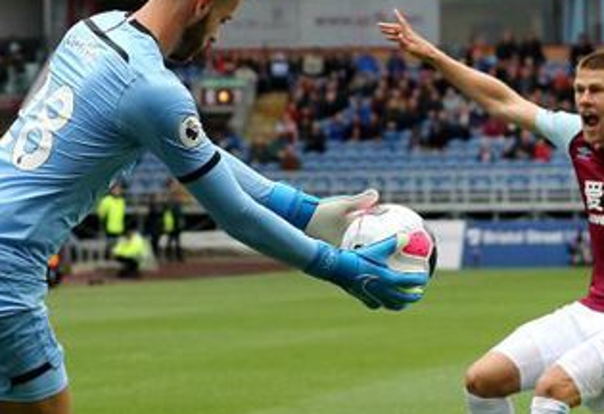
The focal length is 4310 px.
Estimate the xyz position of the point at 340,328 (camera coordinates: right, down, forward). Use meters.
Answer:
(0.50, 1.57, 55.59)

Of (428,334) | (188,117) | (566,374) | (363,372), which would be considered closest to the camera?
(188,117)

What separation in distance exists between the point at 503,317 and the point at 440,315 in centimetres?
139

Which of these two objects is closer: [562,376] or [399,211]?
[399,211]

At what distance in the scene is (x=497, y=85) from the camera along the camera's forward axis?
20.2 metres

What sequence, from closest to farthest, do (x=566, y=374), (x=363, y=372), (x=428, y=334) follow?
1. (x=566, y=374)
2. (x=363, y=372)
3. (x=428, y=334)

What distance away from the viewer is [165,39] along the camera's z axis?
13.9 m

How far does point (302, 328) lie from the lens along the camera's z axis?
183ft

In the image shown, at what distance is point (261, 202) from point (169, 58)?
0.80m

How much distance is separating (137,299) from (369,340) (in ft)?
74.5

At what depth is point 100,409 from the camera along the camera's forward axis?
3419cm

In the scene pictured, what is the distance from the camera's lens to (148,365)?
43.6m

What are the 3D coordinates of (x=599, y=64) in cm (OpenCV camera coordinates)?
(134, -64, 1945)

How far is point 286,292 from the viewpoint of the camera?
257 ft

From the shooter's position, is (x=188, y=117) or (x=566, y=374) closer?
(x=188, y=117)

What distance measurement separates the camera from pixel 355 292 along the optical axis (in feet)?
45.9

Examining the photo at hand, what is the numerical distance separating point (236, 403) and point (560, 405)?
16.1 meters

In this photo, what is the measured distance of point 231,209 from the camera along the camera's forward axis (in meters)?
13.5

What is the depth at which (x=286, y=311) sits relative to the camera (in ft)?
212

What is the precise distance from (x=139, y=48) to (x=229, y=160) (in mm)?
579

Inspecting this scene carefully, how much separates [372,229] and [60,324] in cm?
4450

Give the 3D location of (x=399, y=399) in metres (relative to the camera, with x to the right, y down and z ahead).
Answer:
(0.81, 1.59, 35.46)

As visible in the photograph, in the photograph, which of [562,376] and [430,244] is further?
[562,376]
